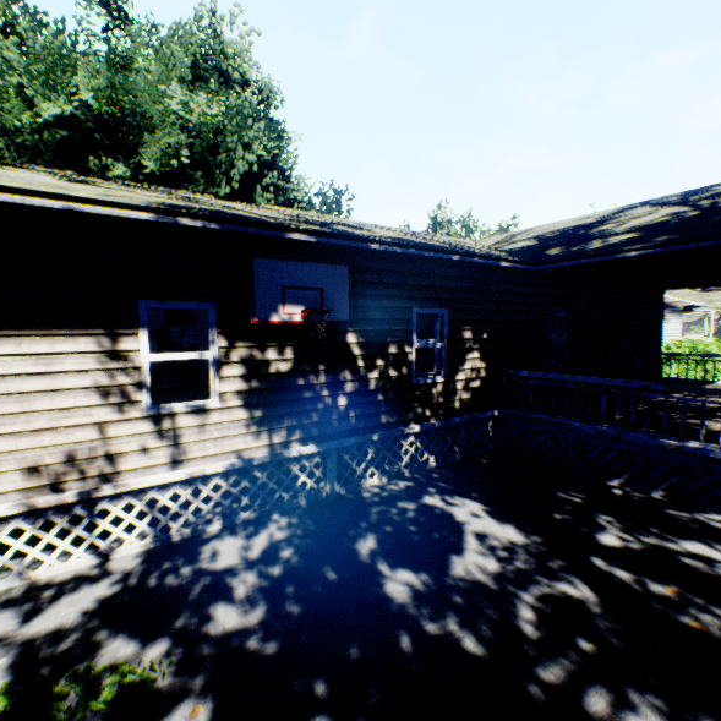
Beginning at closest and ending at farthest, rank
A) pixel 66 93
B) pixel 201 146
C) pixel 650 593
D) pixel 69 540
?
pixel 650 593 → pixel 69 540 → pixel 66 93 → pixel 201 146

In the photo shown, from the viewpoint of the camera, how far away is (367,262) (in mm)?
7466

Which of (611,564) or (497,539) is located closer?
(611,564)

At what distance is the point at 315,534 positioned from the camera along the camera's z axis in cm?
602

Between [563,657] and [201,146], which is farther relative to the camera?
[201,146]

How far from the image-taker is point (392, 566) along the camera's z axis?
521cm

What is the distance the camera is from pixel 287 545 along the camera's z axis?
572cm

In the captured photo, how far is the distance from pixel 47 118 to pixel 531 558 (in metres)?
26.9

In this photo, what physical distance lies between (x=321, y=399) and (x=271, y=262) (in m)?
2.55

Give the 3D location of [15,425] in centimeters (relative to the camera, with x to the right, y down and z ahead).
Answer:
(-418, 78, 469)

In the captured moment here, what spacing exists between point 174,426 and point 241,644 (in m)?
3.01

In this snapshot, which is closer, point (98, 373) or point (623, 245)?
point (98, 373)

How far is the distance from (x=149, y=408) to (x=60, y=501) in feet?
4.90

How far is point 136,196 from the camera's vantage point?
17.5 feet

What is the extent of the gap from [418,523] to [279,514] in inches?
91.5

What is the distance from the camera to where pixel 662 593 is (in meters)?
4.67

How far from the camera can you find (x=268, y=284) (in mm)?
6009

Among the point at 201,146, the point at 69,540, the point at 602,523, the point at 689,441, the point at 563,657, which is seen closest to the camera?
the point at 563,657

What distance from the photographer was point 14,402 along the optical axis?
4.68 m

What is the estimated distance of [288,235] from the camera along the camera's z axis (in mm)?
5227

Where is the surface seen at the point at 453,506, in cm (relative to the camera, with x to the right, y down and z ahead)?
(164, 257, 695)

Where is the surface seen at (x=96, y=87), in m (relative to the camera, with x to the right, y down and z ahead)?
(-13.12, -13.54, 19.20)

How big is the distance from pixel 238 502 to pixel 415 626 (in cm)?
411
